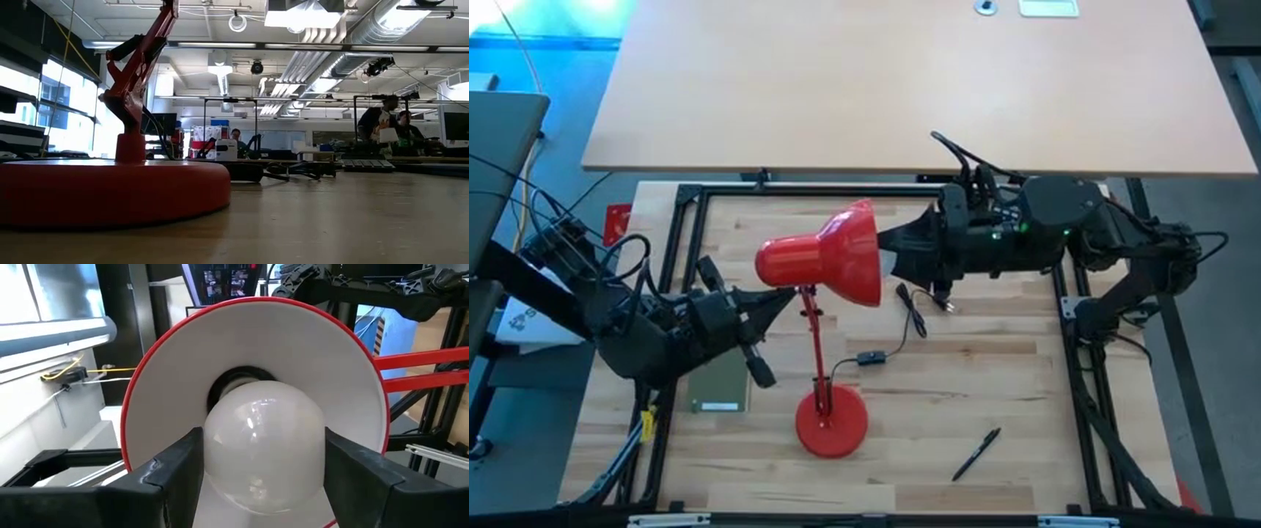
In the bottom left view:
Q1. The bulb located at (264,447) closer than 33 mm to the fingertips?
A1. yes

